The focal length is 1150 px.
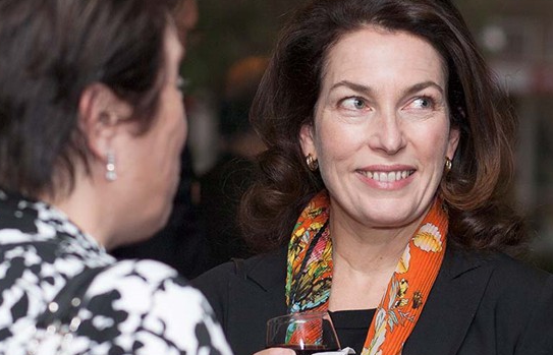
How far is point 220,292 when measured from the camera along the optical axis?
2.67 meters

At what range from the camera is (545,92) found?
8.42m

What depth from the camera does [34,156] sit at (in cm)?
138

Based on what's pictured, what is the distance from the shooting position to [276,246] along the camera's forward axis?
2.83 metres

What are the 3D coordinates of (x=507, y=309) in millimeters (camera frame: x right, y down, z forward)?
(492, 282, 2430)

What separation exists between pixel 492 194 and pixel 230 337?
0.69 metres

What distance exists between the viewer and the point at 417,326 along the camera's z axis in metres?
2.46

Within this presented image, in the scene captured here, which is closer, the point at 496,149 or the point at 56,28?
the point at 56,28

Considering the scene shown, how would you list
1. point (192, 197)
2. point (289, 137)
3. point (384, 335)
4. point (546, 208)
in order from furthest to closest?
point (546, 208) → point (192, 197) → point (289, 137) → point (384, 335)

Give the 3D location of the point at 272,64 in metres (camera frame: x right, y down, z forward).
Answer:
(-0.01, -0.28, 2.89)

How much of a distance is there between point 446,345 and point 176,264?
132 cm

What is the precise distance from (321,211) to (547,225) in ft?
18.8

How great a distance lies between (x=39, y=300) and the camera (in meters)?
1.32

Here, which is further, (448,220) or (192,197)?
(192,197)

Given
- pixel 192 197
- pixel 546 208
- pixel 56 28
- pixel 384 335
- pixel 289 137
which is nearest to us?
pixel 56 28

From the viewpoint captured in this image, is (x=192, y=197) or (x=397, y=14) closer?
(x=397, y=14)

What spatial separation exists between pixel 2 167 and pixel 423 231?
4.53 feet

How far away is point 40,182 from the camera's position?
139 cm

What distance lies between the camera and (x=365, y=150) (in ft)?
8.42

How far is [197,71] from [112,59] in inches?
232

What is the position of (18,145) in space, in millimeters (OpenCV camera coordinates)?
(-305, -37, 1386)

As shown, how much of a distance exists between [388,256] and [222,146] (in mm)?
2676

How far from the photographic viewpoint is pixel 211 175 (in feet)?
13.8
